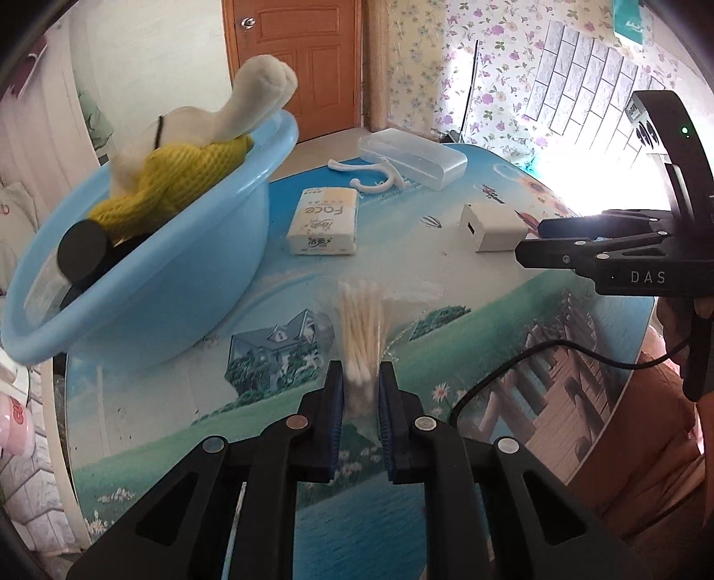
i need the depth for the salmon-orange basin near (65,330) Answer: salmon-orange basin not visible
Estimate the camera's range to the spot at pixel (418,291). Answer: 0.174 m
What depth would a depth sensor at the camera report for the table near (513,339)? Answer: 0.151 m
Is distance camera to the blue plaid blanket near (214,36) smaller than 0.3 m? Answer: not in the image
is there a basin here Answer: yes
